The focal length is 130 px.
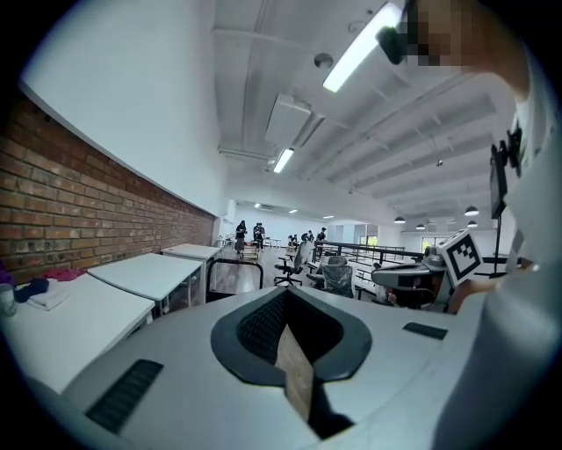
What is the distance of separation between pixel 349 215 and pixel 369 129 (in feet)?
10.990

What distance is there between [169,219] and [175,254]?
18.58 inches

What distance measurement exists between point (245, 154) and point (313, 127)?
63.03 inches

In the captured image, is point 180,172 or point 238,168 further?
point 238,168

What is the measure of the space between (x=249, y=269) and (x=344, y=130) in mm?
4168

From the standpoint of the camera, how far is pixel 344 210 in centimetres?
491.7

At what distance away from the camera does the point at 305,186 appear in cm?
470.9

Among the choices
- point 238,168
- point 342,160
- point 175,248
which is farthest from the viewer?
point 238,168

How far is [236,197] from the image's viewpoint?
4.147 m

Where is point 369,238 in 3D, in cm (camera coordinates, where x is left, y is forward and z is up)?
(-369.1, 513.3, -62.5)

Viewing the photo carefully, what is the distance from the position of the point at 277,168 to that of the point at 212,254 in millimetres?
2666

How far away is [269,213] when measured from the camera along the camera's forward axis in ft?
16.977

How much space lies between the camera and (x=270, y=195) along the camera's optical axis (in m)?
4.423

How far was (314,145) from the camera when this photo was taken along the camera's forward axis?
2962mm

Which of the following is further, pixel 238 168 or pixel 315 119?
pixel 238 168

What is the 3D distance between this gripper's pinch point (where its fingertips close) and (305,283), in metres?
3.207

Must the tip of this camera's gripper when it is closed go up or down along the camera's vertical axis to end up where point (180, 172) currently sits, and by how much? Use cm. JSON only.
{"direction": "up", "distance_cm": 64.5}

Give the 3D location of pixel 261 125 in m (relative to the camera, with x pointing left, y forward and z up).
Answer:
(0.463, 2.346, 2.044)

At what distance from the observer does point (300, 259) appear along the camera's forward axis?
2.708 meters

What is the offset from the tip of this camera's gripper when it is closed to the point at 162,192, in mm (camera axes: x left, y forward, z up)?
(1341, 1034, 409)

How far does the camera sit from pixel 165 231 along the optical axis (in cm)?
131.1

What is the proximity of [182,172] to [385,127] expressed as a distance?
3.405 meters

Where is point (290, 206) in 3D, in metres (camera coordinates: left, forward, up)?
(-0.229, 4.587, 0.632)

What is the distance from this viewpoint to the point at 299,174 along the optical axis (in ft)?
15.232

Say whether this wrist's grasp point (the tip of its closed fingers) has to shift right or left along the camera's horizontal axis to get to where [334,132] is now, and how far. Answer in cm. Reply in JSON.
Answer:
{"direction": "right", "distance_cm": 107.9}

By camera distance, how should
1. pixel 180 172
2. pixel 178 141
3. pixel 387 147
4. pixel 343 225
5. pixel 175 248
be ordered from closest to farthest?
pixel 178 141
pixel 180 172
pixel 175 248
pixel 387 147
pixel 343 225

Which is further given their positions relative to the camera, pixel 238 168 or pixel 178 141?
pixel 238 168
